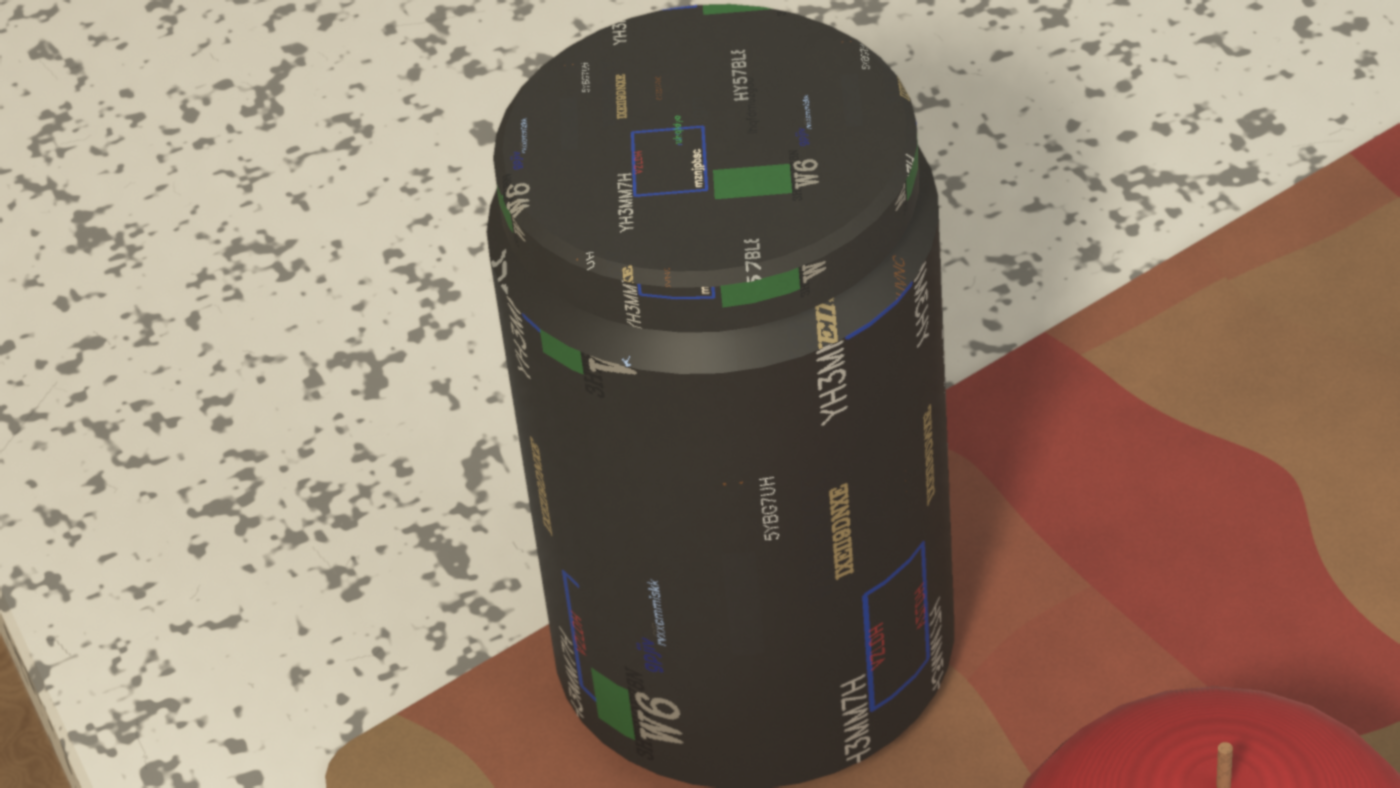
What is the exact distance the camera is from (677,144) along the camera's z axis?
0.641 m

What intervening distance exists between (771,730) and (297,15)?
291 mm

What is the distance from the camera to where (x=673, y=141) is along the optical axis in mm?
642

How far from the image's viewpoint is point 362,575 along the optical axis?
77.1cm

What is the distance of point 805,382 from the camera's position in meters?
0.634

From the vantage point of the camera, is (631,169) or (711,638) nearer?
(631,169)

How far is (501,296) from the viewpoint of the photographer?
2.135 feet

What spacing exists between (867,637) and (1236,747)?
0.095 meters

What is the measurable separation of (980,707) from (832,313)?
0.431 ft

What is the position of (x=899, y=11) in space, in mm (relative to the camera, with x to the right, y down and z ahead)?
(50, -97, 892)

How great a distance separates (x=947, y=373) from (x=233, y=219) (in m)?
0.182

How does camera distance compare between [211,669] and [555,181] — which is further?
[211,669]

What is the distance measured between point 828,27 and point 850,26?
23.0cm

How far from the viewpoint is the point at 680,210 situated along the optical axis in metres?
0.629

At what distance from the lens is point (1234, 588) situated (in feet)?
2.453

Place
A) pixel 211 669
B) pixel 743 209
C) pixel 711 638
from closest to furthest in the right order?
pixel 743 209, pixel 711 638, pixel 211 669

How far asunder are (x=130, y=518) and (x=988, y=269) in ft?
0.674

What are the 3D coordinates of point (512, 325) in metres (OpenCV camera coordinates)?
(-0.035, -0.013, 0.651)

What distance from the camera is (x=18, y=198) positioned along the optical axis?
0.867 meters

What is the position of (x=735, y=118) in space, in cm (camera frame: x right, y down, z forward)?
(0.6, -5.0, 64.5)

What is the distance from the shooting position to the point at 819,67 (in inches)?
25.72

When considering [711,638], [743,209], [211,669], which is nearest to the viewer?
[743,209]
